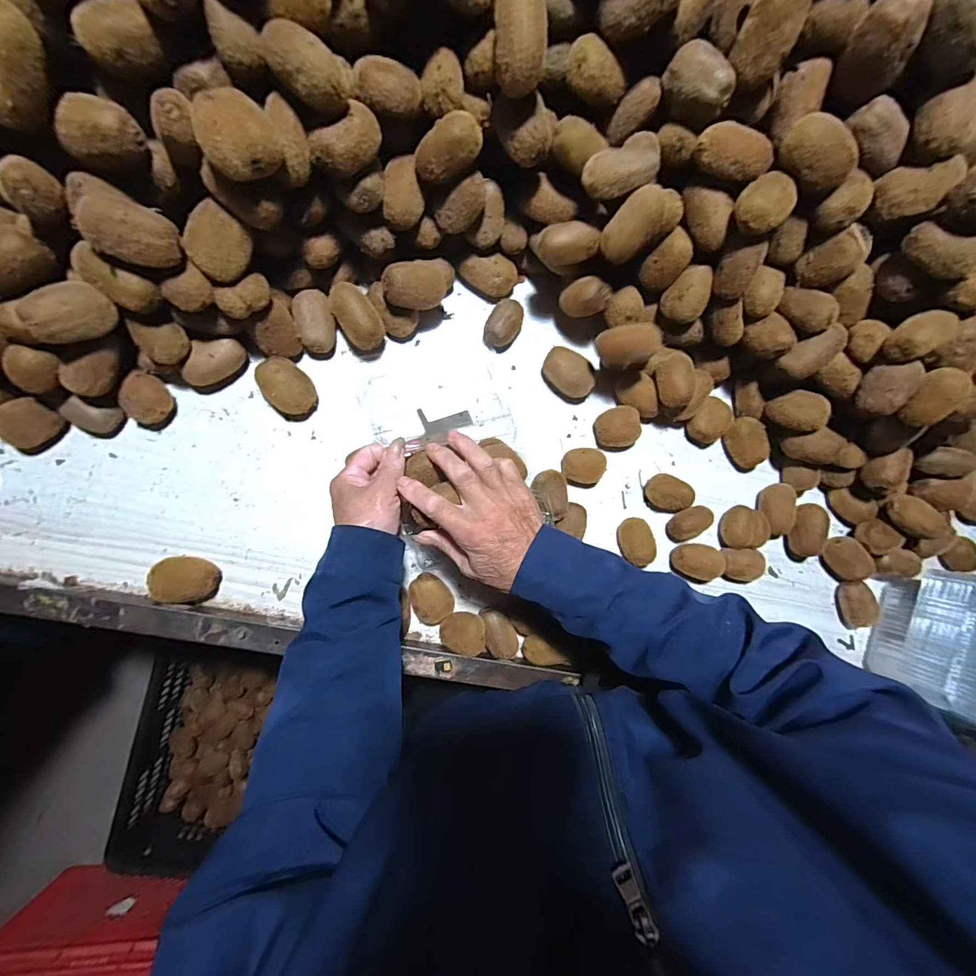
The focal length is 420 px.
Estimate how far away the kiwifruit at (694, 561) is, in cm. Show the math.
Edge pixels: (669, 563), (725, 563)
True size ≈ 7.2 cm
Size in the image = 725 - 669 = 56 px
Depth = focal length · true size / size in the image = 420 · 7.2 / 56 = 54.0 cm
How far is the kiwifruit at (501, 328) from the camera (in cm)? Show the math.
Edge pixels: (515, 300), (491, 349)
True size ≈ 6.8 cm
Size in the image = √((515 - 491)² + (349 - 300)²) = 55 px
Depth = focal length · true size / size in the image = 420 · 6.8 / 55 = 51.9 cm
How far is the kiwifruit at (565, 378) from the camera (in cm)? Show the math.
Edge pixels: (545, 356), (592, 391)
True size ≈ 7.3 cm
Size in the image = √((592 - 545)² + (391 - 356)²) = 59 px
Depth = focal length · true size / size in the image = 420 · 7.3 / 59 = 52.0 cm
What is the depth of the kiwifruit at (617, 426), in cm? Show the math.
Edge pixels: (592, 428), (642, 428)
True size ≈ 6.2 cm
Size in the image = 642 - 592 = 50 px
Depth = focal length · true size / size in the image = 420 · 6.2 / 50 = 52.1 cm
